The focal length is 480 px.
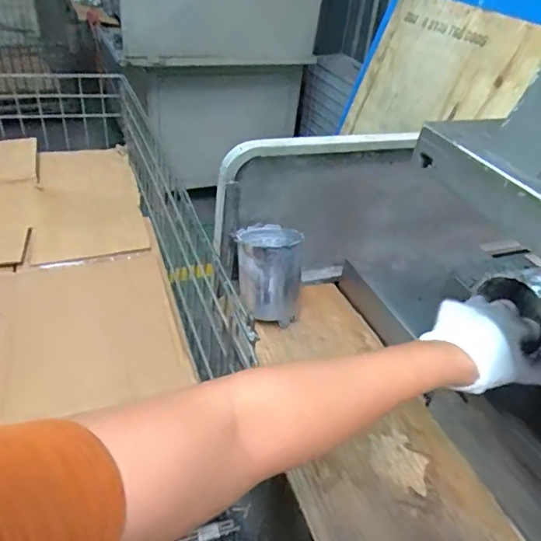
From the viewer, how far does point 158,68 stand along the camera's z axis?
5.757 ft

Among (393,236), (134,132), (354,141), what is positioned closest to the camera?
(354,141)

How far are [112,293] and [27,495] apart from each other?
0.864 meters

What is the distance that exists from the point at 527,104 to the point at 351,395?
270 millimetres

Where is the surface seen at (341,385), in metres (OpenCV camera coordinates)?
(0.053, 0.086, 0.360)

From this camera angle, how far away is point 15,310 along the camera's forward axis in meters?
1.004

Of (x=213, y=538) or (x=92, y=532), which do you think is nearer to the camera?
(x=92, y=532)

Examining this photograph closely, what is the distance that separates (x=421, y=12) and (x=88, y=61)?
179.5 centimetres

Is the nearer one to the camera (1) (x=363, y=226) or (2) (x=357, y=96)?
(1) (x=363, y=226)

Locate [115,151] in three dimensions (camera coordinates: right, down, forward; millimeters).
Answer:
(-410, -313, 1276)

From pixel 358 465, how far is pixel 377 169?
0.431 metres

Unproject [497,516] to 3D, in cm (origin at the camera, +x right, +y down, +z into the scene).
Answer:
(23.0, 24.8, 48.7)

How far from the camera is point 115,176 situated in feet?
4.158

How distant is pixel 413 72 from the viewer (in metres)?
1.670

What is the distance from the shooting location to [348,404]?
1.172 ft

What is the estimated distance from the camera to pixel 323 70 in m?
2.118

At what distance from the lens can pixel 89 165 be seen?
1.269 metres

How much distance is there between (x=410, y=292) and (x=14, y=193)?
3.186ft

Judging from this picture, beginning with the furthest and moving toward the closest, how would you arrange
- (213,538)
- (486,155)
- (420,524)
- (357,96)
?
(357,96) → (213,538) → (420,524) → (486,155)

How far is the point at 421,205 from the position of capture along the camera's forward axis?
2.686 feet

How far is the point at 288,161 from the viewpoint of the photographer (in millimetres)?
655

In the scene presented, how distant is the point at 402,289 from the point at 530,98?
35.6 centimetres

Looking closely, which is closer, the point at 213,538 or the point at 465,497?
the point at 465,497
